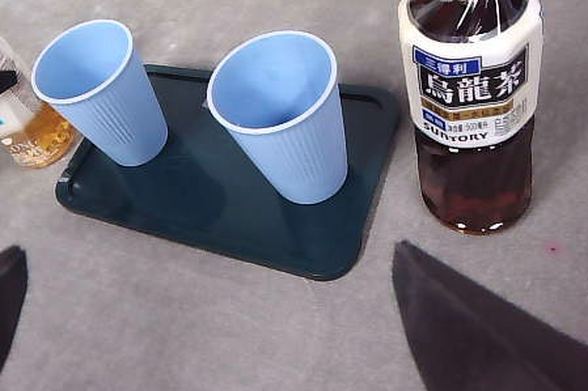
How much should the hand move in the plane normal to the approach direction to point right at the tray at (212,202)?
0.1 inches to the right; 5.9 inches down.
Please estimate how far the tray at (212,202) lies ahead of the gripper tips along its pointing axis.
11.5 inches.
